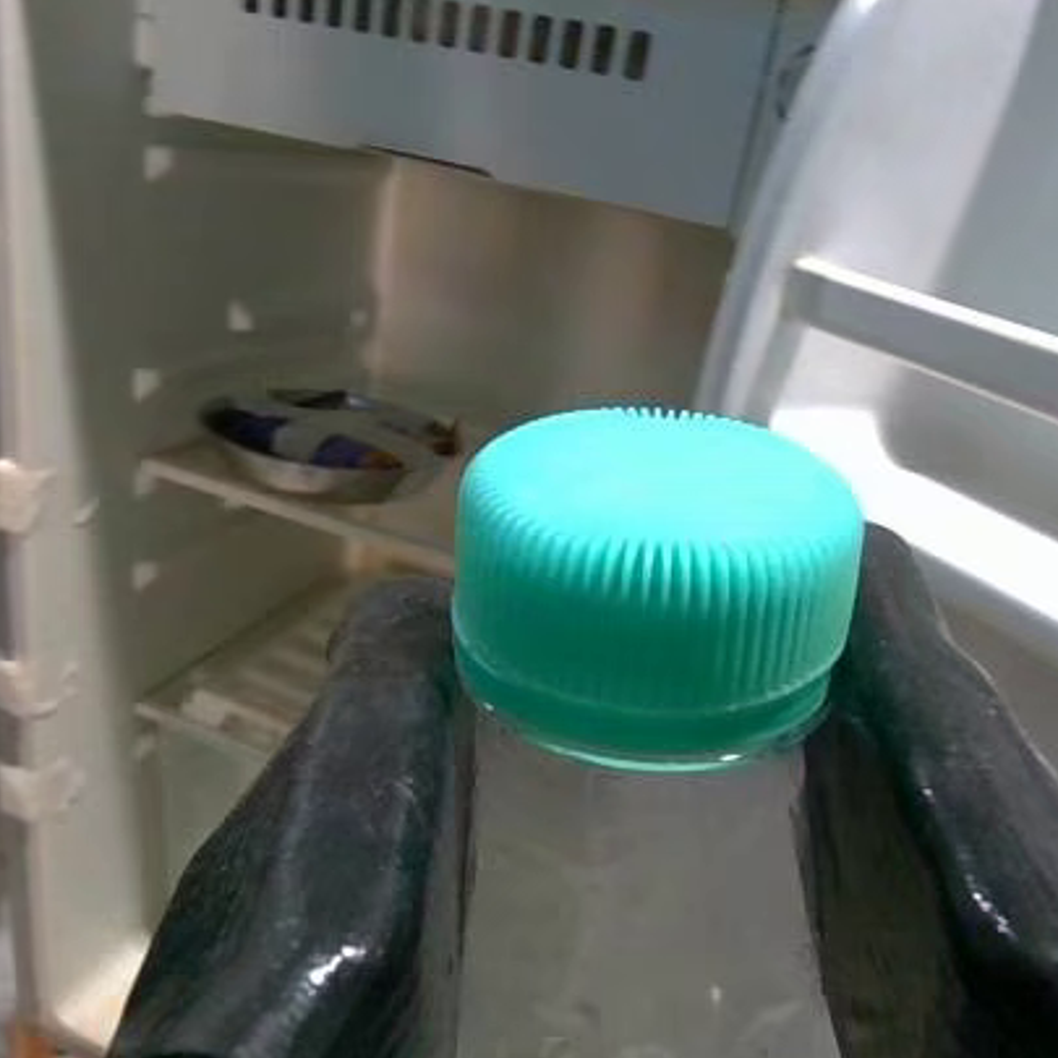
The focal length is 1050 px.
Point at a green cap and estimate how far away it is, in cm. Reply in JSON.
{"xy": [659, 562], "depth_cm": 6.5}
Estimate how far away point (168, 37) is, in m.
0.54
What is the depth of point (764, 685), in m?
0.07
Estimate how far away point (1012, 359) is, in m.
0.22
